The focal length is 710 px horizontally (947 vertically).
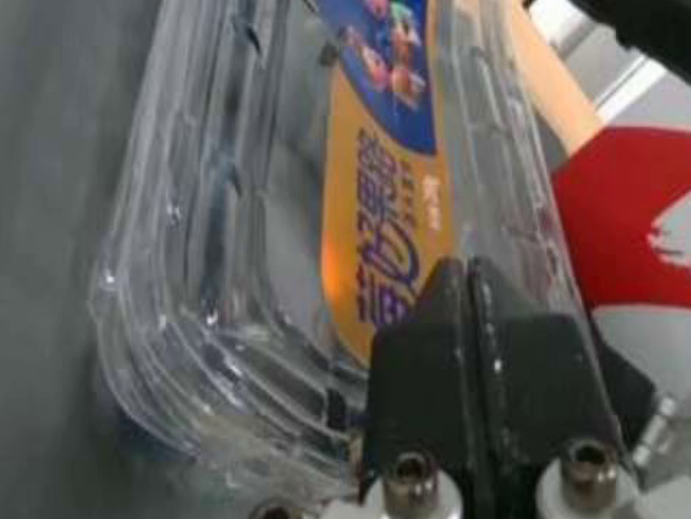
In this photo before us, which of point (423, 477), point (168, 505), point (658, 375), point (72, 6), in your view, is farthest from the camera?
point (658, 375)

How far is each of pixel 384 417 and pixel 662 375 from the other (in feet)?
0.92

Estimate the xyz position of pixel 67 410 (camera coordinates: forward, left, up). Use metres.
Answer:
(0.118, 0.045, -0.018)

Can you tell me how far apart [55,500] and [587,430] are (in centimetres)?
8.1

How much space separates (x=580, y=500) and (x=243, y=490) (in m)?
0.08

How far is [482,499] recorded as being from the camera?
0.10 metres

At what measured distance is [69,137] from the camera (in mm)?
147

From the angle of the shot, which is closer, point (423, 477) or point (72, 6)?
point (423, 477)

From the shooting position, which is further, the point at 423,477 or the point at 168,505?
the point at 168,505

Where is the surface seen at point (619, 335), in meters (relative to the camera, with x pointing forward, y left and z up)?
(0.365, -0.148, -0.031)

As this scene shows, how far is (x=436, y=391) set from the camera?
4.45 inches

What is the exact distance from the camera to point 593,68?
3184 millimetres

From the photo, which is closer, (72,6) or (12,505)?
(12,505)

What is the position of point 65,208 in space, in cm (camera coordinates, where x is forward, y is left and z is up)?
(13.8, 5.3, 0.7)

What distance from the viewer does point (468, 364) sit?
4.70 inches

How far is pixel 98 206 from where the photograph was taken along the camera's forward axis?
0.14 m

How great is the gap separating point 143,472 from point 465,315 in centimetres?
6.1

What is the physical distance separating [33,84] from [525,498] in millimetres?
113

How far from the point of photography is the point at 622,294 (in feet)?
1.19

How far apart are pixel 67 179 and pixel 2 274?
2.4 centimetres

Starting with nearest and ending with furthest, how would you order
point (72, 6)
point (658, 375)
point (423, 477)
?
point (423, 477), point (72, 6), point (658, 375)

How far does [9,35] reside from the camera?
0.15 m

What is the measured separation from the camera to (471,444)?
0.10 meters
